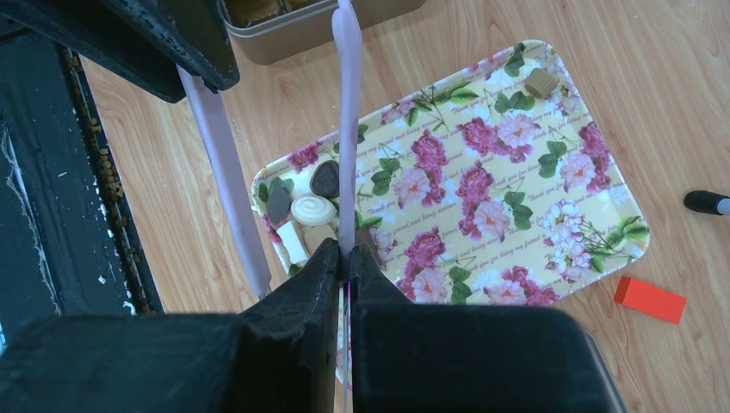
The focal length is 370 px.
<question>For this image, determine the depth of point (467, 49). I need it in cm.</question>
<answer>Roughly 34.0 centimetres.</answer>
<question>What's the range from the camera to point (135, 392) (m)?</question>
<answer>0.030 metres or so.</answer>
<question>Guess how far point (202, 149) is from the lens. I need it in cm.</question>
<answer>33.9 centimetres.</answer>
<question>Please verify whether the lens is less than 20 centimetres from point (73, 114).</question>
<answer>no</answer>
